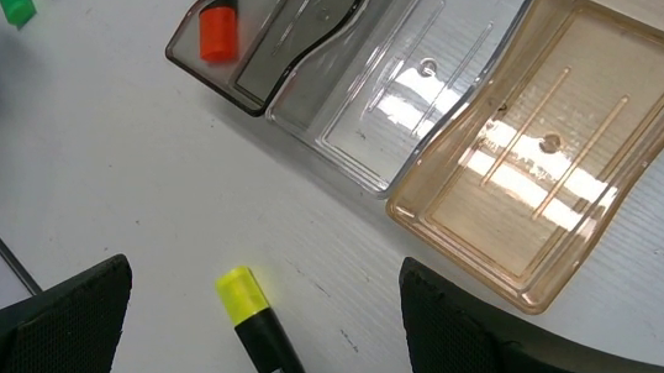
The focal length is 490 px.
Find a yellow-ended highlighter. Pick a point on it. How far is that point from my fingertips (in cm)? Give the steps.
Where the fingertips would meet: pixel (263, 267), depth ≈ 14.9 cm
Yellow-ended highlighter: pixel (257, 326), depth ≈ 30.6 cm
Forward = object depth - fingertip depth = 30.6 - 14.9 = 15.7 cm
Right of the fingertips ≈ -1.1 cm
Down from the fingertips ≈ 5.5 cm
Straight-line distance = √(forward² + right² + down²) = √(15.7² + (-1.1)² + 5.5²) = 16.7 cm
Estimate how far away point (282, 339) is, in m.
0.30
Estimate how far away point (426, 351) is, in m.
0.12
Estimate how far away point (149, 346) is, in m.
0.35
